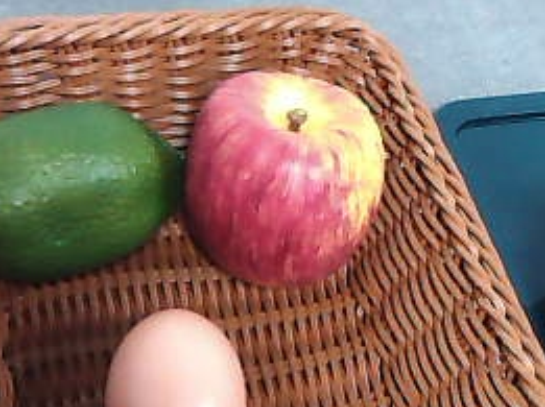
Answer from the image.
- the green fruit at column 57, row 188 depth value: 12.2 inches.
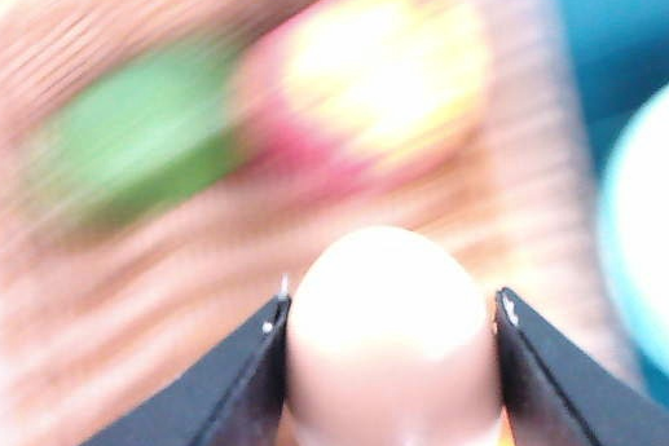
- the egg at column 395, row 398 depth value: 3.9 inches.
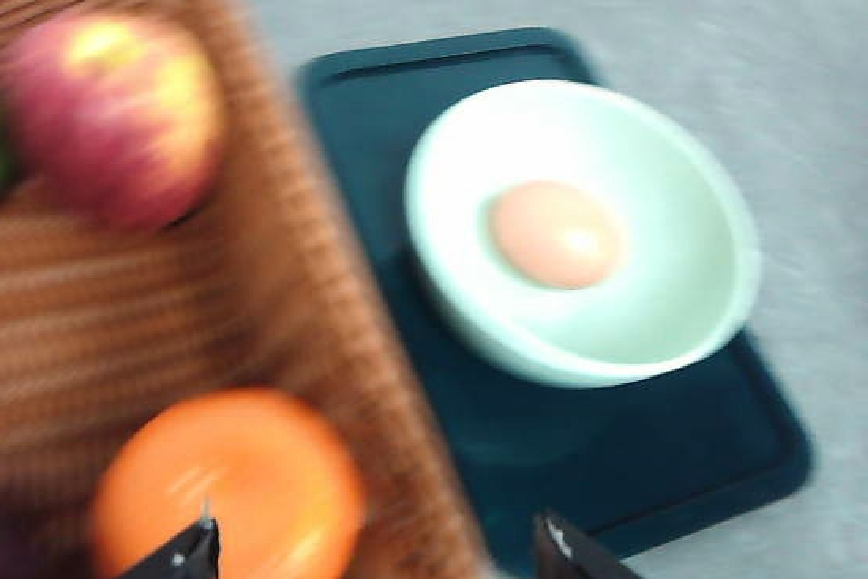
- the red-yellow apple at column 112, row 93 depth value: 9.4 inches.
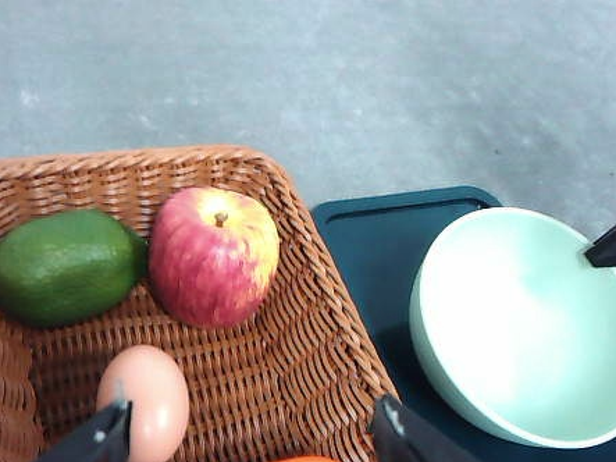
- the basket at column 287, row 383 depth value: 13.9 inches.
